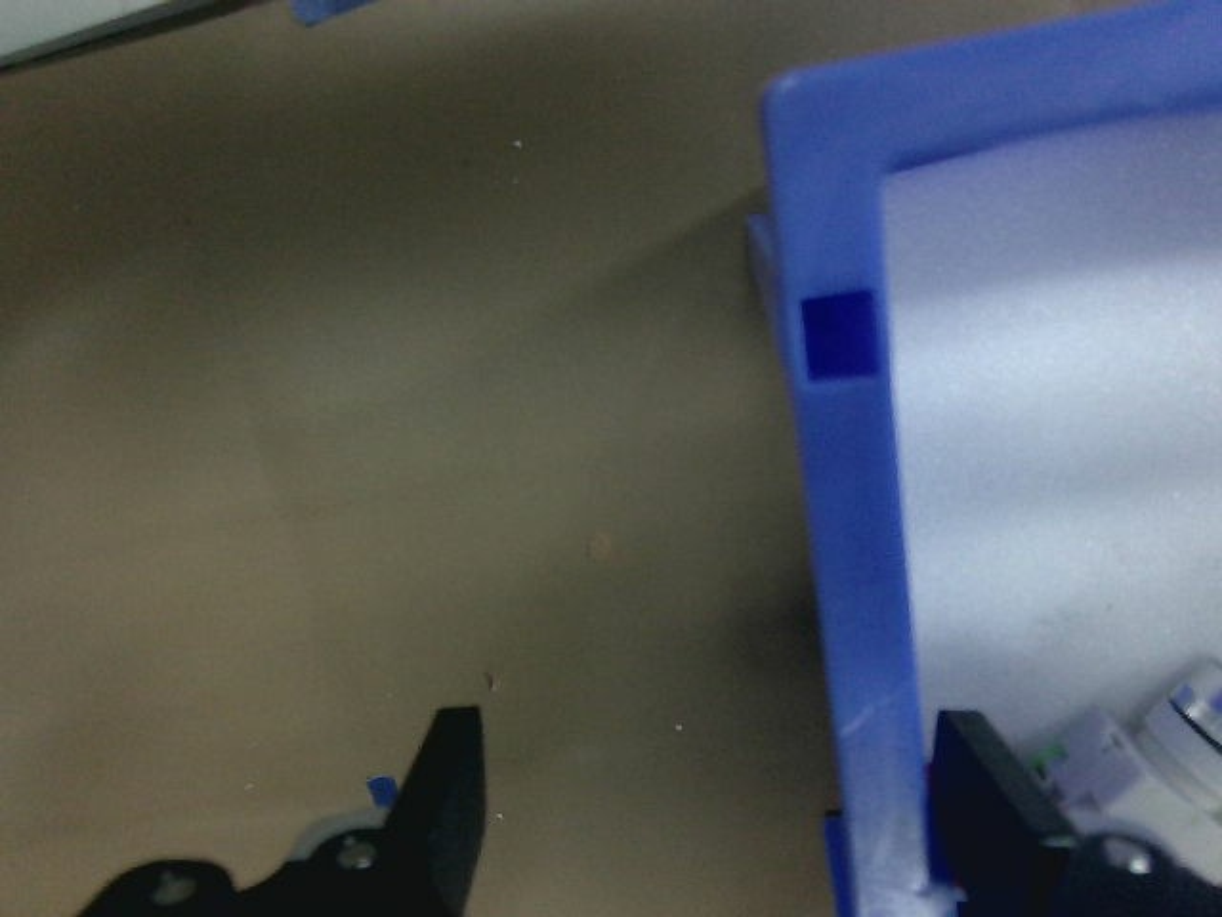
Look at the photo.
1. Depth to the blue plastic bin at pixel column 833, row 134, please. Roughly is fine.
10cm.
